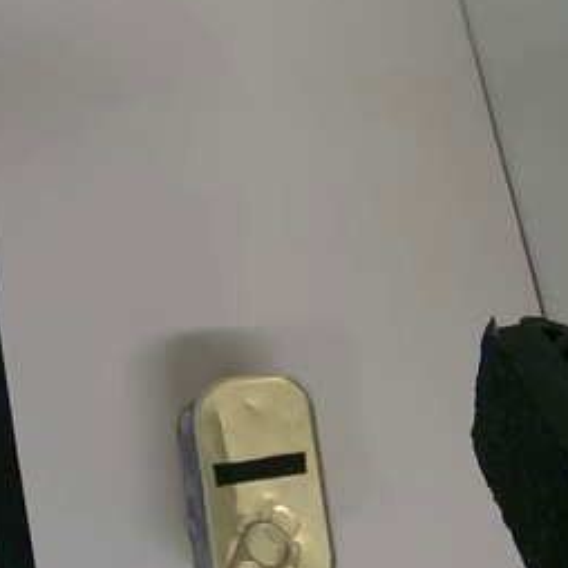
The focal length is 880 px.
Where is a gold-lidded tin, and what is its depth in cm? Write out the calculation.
Position in the image: (260, 531)
Edges: (188, 502), (323, 482)
Apparent size = sqrt((323 - 188)^2 + (502 - 482)^2) = 136 px
Actual size ≈ 6.1 cm
Depth = focal length * actual size / apparent size = 880 * 6.1 / 136 = 39.5 cm
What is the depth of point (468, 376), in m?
0.485
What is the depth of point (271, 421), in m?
0.397
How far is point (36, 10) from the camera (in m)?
0.465
